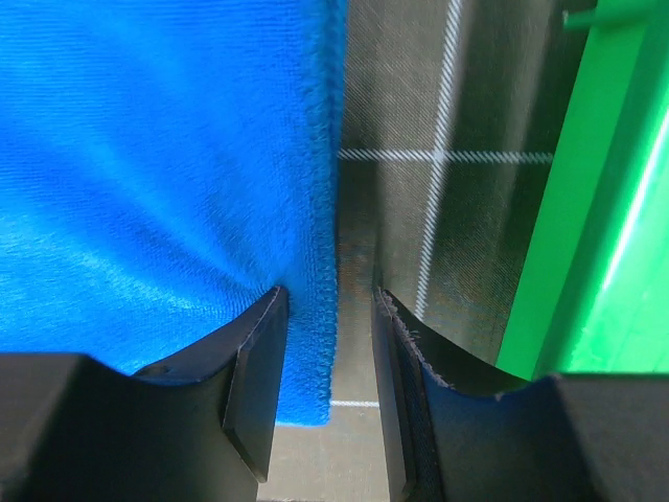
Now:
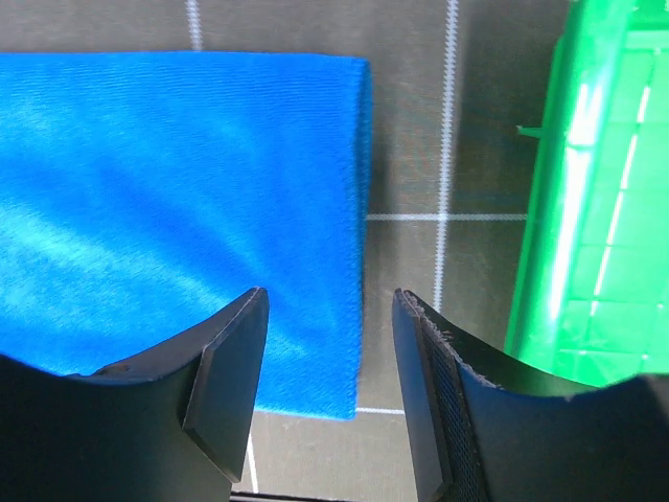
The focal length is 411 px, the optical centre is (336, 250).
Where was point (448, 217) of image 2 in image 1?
[446, 155]
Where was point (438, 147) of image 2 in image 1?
[439, 53]
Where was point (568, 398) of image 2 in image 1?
on the gripper
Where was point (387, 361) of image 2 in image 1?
[357, 344]
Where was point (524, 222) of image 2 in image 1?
[547, 164]
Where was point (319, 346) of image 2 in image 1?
hidden
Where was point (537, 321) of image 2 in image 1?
[600, 308]
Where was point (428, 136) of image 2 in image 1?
[425, 35]
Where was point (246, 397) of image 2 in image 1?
on the gripper
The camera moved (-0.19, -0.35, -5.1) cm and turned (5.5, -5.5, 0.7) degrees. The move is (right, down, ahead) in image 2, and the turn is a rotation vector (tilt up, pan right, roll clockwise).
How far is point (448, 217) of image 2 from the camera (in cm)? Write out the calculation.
In image 1: (446, 155)
Lens distortion: small
Without the rotation = (446, 155) rotated by (-5.5, 5.5, -0.7) degrees = (486, 192)
Shift in x = 486 − 448 = 38 px
Pixels from centre = 486 − 336 = 150 px
Depth = (focal length × move right − pixels from centre × move ahead) ÷ shift = (411 × (-0.19) − 150 × (-5.1)) ÷ 38 = (-78.09 − (-765)) ÷ 38 = 686.91 ÷ 38 = 18.1 cm
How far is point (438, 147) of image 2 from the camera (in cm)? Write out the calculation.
In image 1: (439, 53)
Lens distortion: small
Without the rotation = (439, 53) rotated by (-5.5, 5.5, -0.7) degrees = (475, 93)
Shift in y = 93 − 147 = -54 px
Pixels from centre = 93 − 250 = -157 px
Depth = (focal length × move down − pixels from centre × move ahead) ÷ shift = (411 × (-0.35) − (-157) × (-5.1)) ÷ (-54) = (-143.85 − 800.7) ÷ (-54) = -944.55 ÷ (-54) = 17.5 cm
